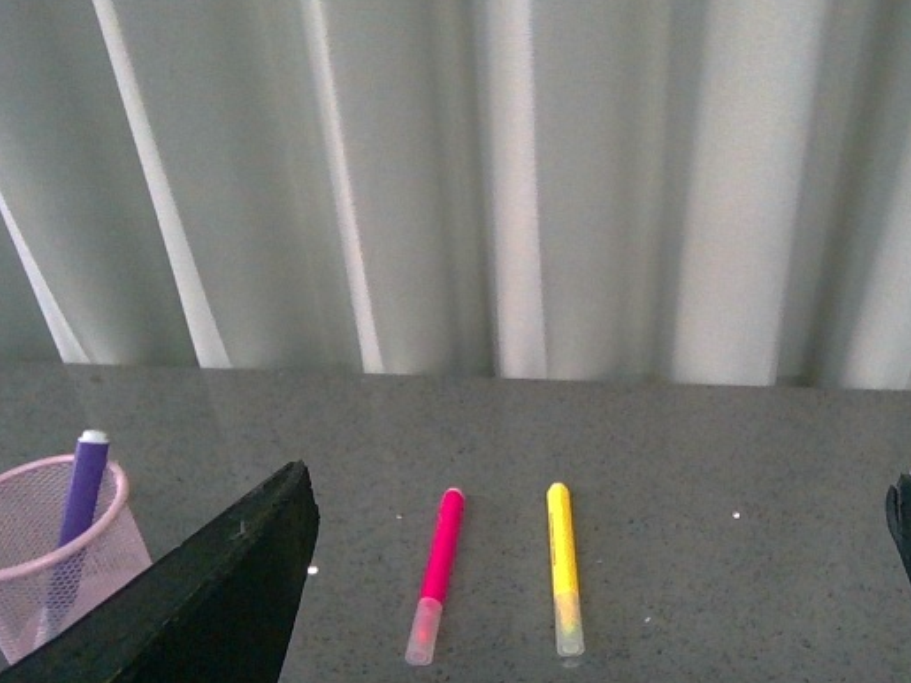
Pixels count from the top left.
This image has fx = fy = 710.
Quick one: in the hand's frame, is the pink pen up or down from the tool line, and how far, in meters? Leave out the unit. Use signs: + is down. +0.283
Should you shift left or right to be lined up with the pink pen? left
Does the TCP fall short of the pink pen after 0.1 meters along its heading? yes
